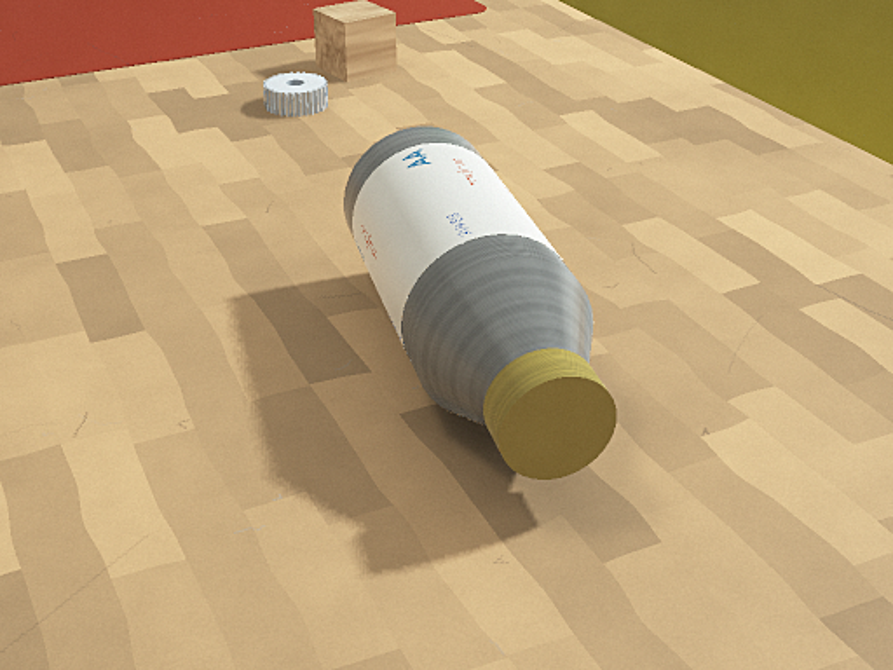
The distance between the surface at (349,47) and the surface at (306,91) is 4.8 cm.
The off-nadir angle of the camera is 59°.
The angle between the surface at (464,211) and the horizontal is 7°.
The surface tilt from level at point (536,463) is 90°.
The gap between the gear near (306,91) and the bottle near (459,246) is 15.3 cm.
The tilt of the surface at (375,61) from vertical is 0°.
